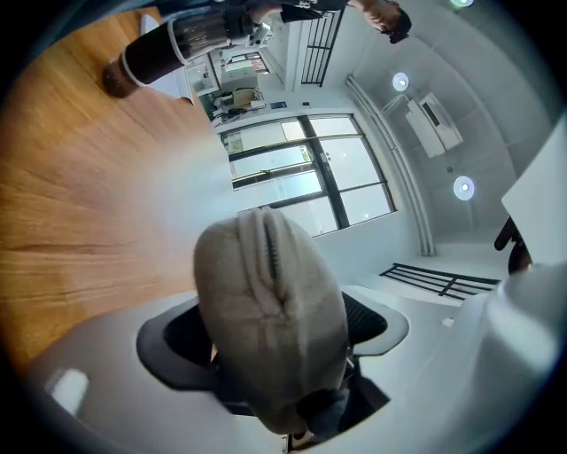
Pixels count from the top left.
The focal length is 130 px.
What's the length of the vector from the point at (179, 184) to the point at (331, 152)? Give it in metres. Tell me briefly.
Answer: Roughly 3.87 m.
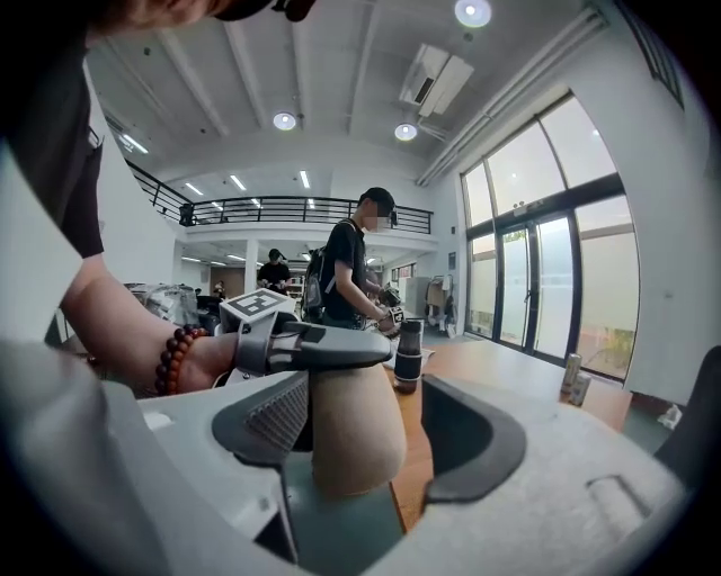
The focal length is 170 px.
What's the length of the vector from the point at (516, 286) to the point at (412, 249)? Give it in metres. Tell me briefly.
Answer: Roughly 2.81 m.
